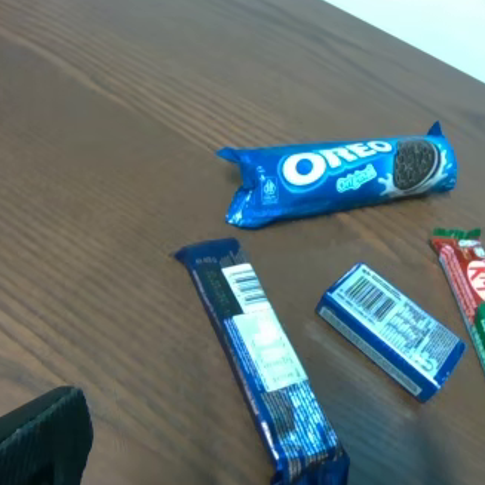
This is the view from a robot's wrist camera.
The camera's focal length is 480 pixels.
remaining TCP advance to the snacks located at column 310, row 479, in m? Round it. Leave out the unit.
0.07
